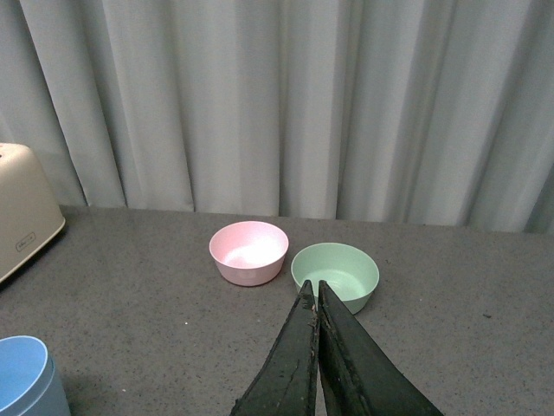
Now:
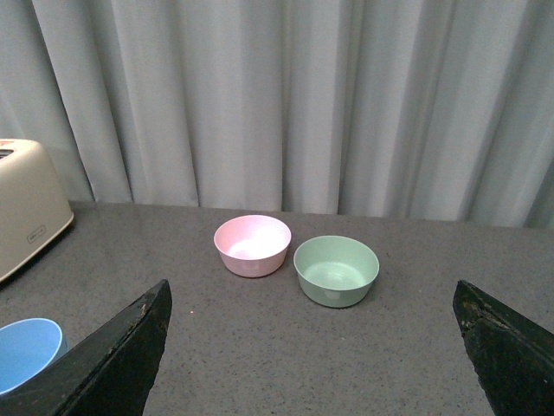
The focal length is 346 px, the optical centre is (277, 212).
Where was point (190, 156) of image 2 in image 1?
[185, 160]
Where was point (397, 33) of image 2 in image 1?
[397, 34]
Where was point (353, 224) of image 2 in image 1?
[352, 229]
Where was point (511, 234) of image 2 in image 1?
[512, 239]
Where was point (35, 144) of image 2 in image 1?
[25, 148]
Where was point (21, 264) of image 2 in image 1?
[9, 273]
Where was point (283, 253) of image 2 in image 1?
[280, 261]
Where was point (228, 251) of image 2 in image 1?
[223, 259]
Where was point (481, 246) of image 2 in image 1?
[482, 252]
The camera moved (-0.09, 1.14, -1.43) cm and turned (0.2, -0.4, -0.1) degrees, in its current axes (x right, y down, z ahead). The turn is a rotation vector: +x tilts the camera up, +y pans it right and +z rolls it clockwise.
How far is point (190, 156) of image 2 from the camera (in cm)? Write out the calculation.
Match in image 1: (185, 160)
Lens distortion: small
Without the rotation = (185, 160) rotated by (-0.2, 0.4, 0.1) degrees = (188, 161)
Parallax in y = 161 - 156 = 5 px, too small to triangulate
Depth by eye: about 65.8 cm
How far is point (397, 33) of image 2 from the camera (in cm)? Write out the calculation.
Match in image 1: (397, 34)
Lens distortion: small
Without the rotation = (397, 34) rotated by (-0.2, 0.4, 0.1) degrees = (400, 35)
Parallax in x = 400 - 397 = 3 px, too small to triangulate
Depth by eye: about 52.5 cm
